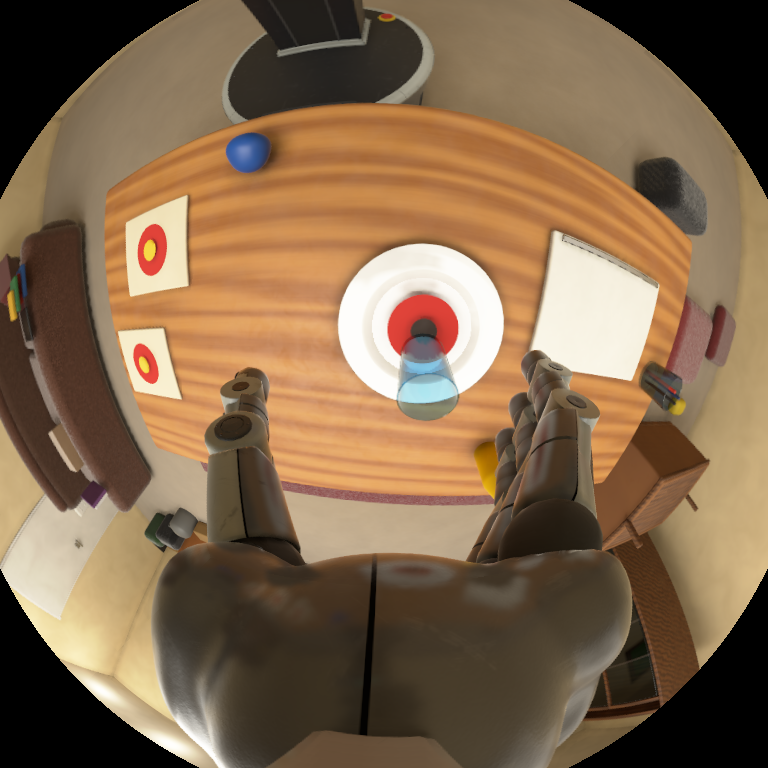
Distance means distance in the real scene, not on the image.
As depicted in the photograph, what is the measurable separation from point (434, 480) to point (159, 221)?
2.688 ft

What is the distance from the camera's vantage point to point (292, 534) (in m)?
0.067

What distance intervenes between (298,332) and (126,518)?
392.3 cm

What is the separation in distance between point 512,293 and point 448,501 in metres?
1.232

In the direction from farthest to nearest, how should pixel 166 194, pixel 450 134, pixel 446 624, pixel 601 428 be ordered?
1. pixel 601 428
2. pixel 166 194
3. pixel 450 134
4. pixel 446 624

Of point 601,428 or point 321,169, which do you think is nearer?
point 321,169

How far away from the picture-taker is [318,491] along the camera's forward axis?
4.219ft

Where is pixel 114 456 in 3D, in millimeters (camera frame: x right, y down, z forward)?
(-1909, 514, 1038)

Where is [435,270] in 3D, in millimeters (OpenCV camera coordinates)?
(74, -163, 339)

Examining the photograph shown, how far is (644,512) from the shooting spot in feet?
2.323

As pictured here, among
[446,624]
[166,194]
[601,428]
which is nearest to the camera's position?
[446,624]

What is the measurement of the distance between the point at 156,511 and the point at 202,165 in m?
3.436

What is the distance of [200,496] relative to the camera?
1.514 metres

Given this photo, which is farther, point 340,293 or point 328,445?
point 328,445

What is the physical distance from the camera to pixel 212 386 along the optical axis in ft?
1.525

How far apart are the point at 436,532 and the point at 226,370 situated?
5.270ft

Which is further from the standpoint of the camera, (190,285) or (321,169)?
(190,285)

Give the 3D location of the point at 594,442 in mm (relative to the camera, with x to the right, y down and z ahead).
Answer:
(553, 154, 503)

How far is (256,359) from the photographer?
0.432 m

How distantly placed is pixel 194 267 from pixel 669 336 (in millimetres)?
1077

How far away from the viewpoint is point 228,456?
8.0 centimetres

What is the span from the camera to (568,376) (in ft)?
0.348

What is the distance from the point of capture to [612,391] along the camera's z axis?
1.415 feet
